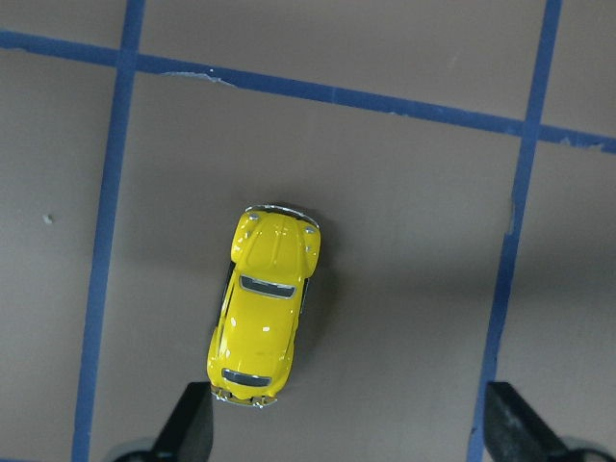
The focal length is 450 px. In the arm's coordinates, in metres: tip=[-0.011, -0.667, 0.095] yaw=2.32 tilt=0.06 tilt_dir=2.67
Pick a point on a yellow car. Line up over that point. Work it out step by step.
Yellow car: pixel (276, 240)
Going straight down, the gripper lands at: (323, 320)
Error right in the image ≈ -0.024 m
Error up in the image ≈ 0.049 m
Image right, in the arm's axes = (cos(yaw), sin(yaw)) = (cos(2.32), sin(2.32)) = (-0.681, 0.732)
Image up, in the arm's axes = (-sin(yaw), cos(yaw)) = (-0.732, -0.681)
Move = error right × image right + error up × image up = -0.024 × (-0.681, 0.732) + 0.049 × (-0.732, -0.681) = (-0.020, -0.051) m
Goal = tip + move = (-0.011, -0.667) + (-0.020, -0.051) = (-0.031, -0.718) m
Distance to move = √((-0.020)² + (-0.051)²) = 0.055 m
Lined up already (within 0.02 m)? 0.055 ≥ 0.02, so no
